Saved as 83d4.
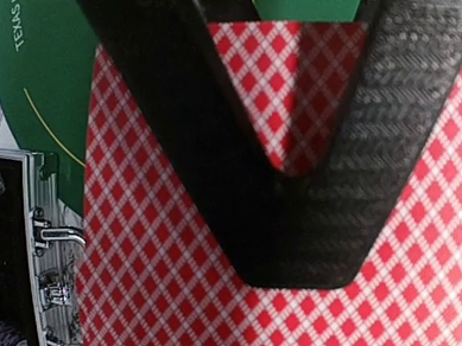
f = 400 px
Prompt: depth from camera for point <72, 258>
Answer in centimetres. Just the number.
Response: 28.7

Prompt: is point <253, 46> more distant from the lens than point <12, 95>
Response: no

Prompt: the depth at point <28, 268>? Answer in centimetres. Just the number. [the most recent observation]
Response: 26.1

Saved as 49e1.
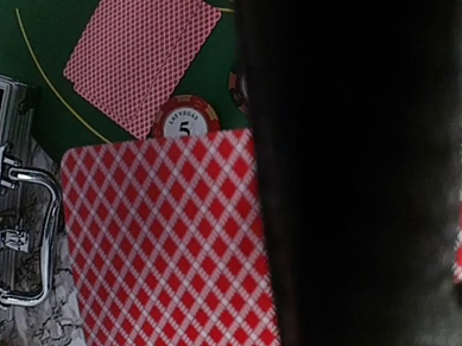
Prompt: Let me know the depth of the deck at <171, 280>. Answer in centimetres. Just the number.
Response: 5.7

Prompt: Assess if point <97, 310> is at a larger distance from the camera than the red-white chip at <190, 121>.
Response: no

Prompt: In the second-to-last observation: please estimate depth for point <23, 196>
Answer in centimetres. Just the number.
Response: 25.6

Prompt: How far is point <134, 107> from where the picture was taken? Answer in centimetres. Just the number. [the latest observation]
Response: 23.2

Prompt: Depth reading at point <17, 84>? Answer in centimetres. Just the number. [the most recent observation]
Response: 22.7

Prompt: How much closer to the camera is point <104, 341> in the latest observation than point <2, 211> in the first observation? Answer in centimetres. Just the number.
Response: 24.3

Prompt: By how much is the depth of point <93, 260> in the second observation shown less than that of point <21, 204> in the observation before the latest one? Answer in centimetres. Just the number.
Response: 19.5

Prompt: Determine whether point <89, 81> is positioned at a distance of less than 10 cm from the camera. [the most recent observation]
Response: no

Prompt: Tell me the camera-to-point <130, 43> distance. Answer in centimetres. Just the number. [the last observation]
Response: 22.8

